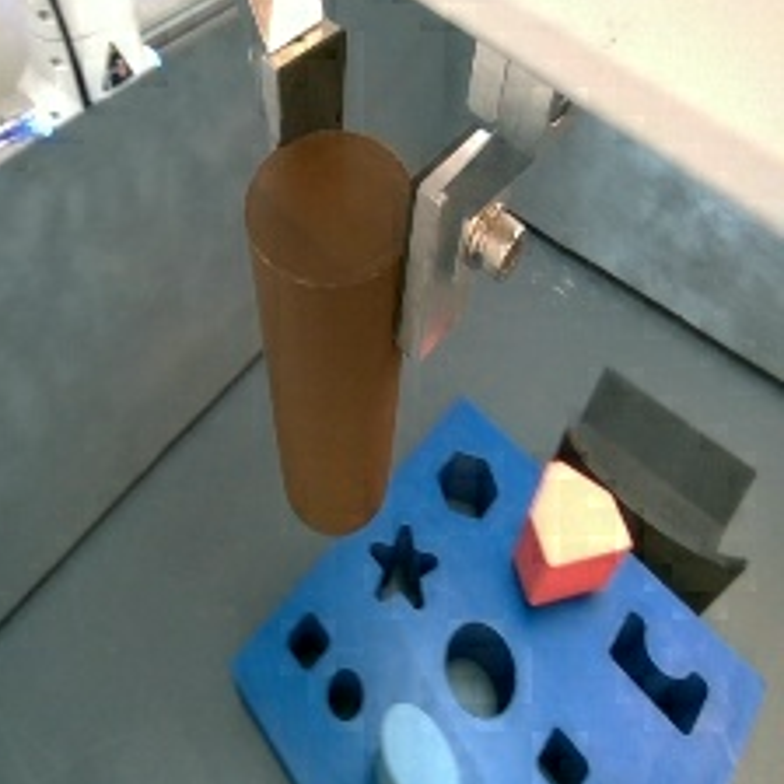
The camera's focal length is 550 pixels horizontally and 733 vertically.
After a vertical flip of this frame, where would the red angular block seen at (575, 537) appear: left or right? Right
Should the camera pan left to bring the blue board seen at (614, 701) to the centre of the shot? No
Sharing only one half of the picture, right or left, which half would mostly leave out the blue board seen at (614, 701)? Left
